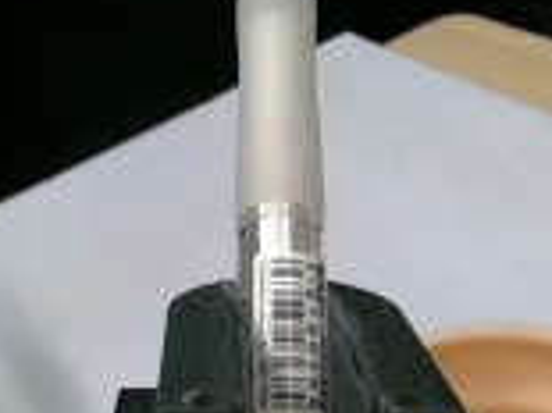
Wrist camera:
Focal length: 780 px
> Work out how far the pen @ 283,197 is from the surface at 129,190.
approx 40.1 centimetres
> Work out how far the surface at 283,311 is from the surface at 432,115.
approx 40.7 centimetres
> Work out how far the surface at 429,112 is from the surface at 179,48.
approx 69.3 centimetres
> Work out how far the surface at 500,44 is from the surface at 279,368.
approx 53.7 centimetres
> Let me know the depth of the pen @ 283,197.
It's roughly 10.6 centimetres from the lens.
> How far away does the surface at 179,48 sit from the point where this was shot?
The depth is 112.2 centimetres.
